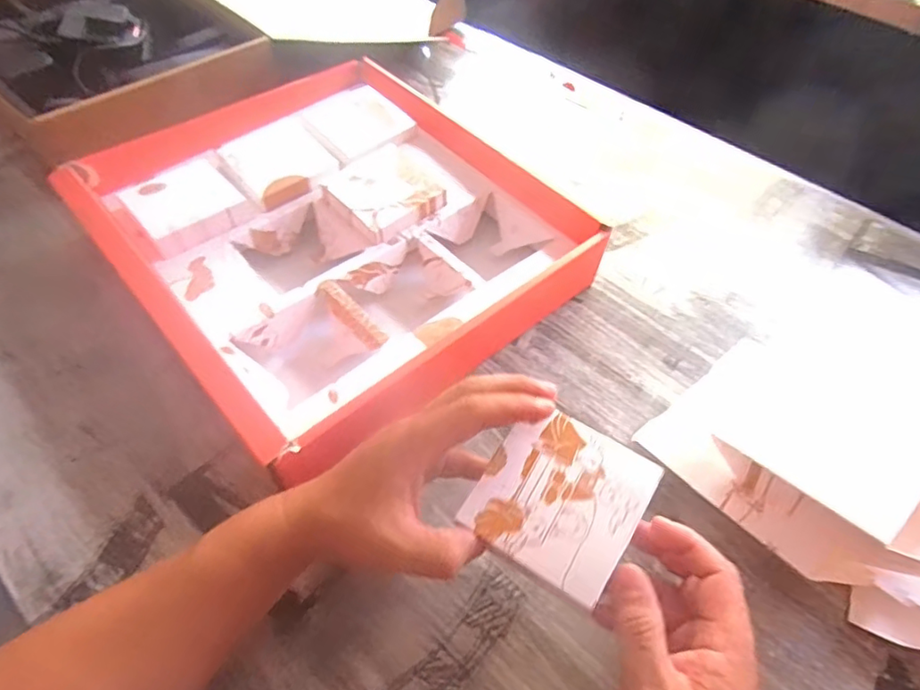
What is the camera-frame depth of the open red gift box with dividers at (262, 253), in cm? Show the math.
Edge pixels: (254, 457), (586, 211)
True size across the view ≈ 38.3 cm
Size in pixels = √((586 - 254)² + (457 - 211)²) = 413 px
Focal length ≈ 570 px
Distance from the camera = focal length × true size / size in pixels = 570 × 38.3 / 413 = 52.9 cm
